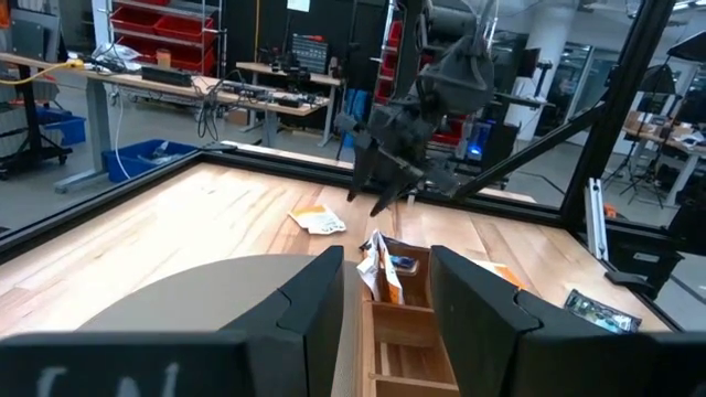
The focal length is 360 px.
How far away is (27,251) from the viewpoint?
13.98 inches

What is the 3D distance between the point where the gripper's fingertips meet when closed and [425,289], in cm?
28.3

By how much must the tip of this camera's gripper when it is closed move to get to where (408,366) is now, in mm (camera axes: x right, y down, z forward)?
(33, 116, 181)

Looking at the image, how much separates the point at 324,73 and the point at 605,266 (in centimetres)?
388.3

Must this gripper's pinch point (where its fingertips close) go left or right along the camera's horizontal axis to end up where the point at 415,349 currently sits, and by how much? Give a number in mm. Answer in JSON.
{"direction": "right", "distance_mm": 42}

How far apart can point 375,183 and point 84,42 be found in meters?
5.517

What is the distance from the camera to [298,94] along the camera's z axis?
2.230 meters

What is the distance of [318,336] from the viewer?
6.9 cm

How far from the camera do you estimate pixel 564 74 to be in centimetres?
416.2

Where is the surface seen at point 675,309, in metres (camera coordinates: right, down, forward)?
(1.957, 0.659, 2.164)

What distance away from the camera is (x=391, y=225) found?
570mm

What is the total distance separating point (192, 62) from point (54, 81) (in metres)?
1.770

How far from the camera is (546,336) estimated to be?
0.055m

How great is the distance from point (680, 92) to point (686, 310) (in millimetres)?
3230

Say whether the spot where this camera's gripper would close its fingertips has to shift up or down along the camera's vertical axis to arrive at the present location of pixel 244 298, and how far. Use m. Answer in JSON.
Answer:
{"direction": "down", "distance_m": 0.075}

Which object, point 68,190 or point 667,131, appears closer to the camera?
point 68,190

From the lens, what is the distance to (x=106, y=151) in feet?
8.060

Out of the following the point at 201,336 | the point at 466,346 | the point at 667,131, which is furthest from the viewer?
the point at 667,131

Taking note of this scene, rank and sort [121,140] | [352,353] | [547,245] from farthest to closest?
[121,140]
[547,245]
[352,353]

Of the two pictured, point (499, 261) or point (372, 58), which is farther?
point (372, 58)

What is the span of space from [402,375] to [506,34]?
4.760 m

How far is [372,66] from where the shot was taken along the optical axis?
4.177 meters

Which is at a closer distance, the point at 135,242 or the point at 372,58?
the point at 135,242

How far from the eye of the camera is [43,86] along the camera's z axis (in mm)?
2306

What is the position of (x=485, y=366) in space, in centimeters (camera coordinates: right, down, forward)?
(2.6, 3.3, 7.0)

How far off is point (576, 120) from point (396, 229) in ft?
1.226

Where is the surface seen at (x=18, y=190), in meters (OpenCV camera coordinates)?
(-2.027, -0.069, 2.122)
